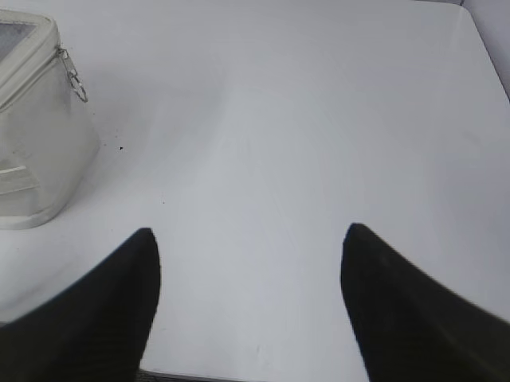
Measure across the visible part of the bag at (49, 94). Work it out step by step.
Physical size ≈ 19.0 cm
Edge pixels: (49, 17), (49, 220)
Apparent size = 220 - 17 = 203 px
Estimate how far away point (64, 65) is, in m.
0.336
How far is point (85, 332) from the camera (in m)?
0.071
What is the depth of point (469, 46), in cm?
56.5
